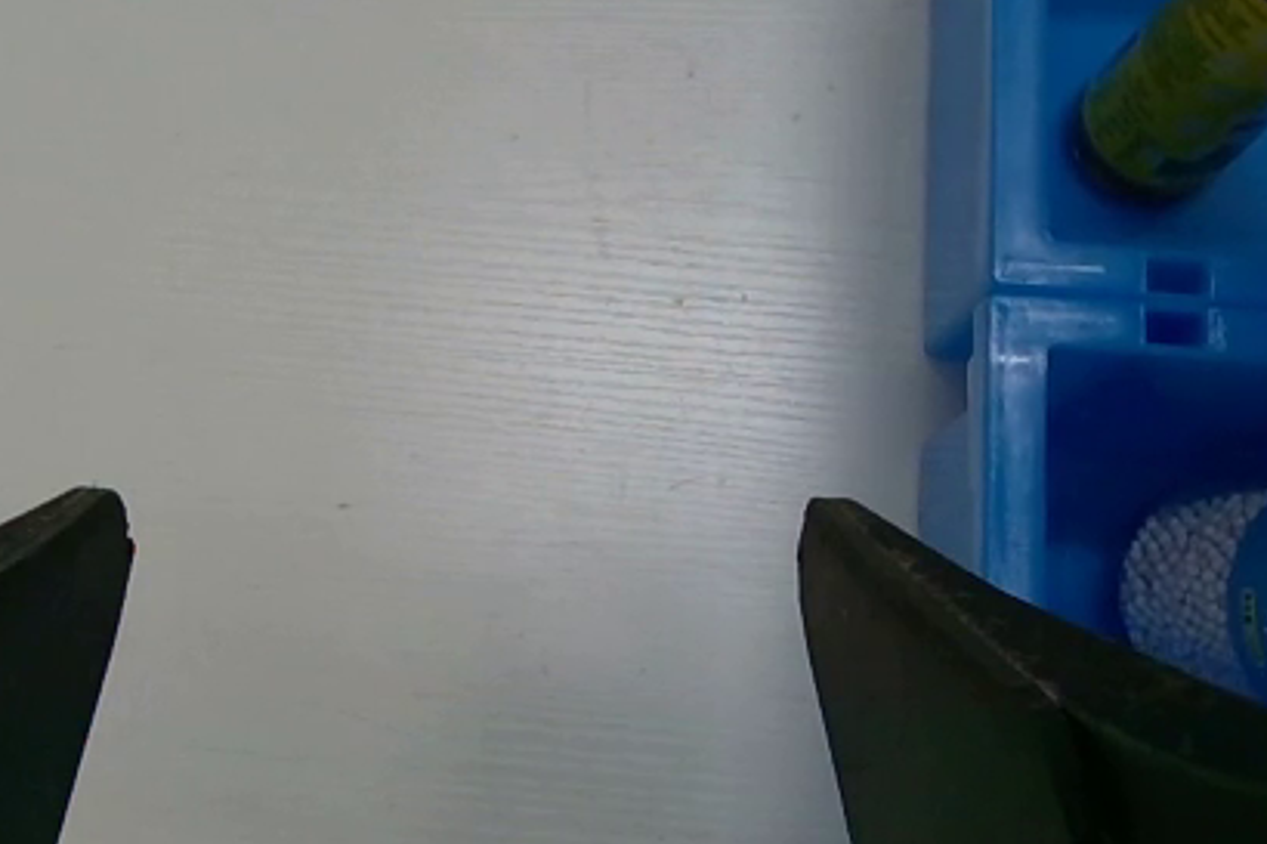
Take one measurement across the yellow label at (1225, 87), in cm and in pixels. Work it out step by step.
Physical size ≈ 3.6 cm
Opposite edges: (1154, 21), (1265, 123)
Apparent size = √((1265 − 1154)² + (123 − 21)²) = 151 px
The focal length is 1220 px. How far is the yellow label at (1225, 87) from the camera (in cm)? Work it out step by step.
Depth = focal length × physical size / apparent size = 1220 × 3.6 / 151 = 29.1 cm
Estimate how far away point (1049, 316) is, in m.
0.24
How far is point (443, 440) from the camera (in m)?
0.36
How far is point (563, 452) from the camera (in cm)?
35.8
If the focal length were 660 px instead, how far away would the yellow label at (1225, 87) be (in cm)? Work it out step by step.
Depth = focal length × physical size / apparent size = 660 × 3.6 / 151 = 15.7 cm
